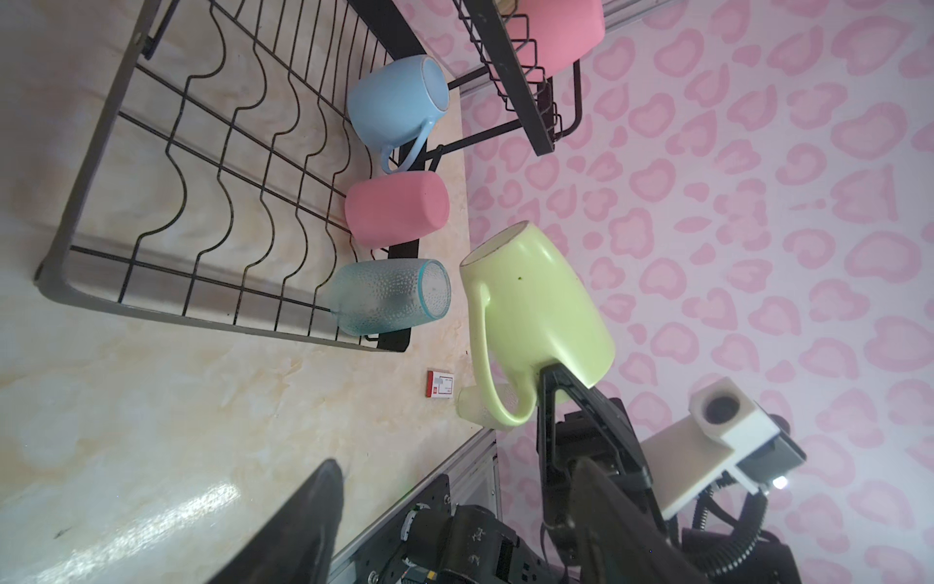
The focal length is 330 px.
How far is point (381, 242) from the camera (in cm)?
39.1
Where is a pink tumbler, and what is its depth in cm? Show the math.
Position in the image: (396, 208)
Opposite edges: (346, 219), (449, 197)
Span in pixels = √((449 - 346)² + (219 - 197)²) = 105 px
True span ≈ 12.2 cm
Depth = focal length × true span / span in pixels = 330 × 12.2 / 105 = 38.3 cm
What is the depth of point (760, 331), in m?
0.53
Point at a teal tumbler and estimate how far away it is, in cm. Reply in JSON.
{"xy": [389, 295], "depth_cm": 32.1}
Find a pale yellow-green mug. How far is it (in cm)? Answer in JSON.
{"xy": [535, 312], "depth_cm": 20.7}
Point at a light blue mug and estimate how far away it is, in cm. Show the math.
Position in the image: (400, 103)
Opposite edges: (361, 140), (444, 80)
Span in pixels = √((444 - 361)² + (140 - 80)²) = 102 px
True span ≈ 12.0 cm
Depth = focal length × true span / span in pixels = 330 × 12.0 / 102 = 38.8 cm
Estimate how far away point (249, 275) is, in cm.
29.0
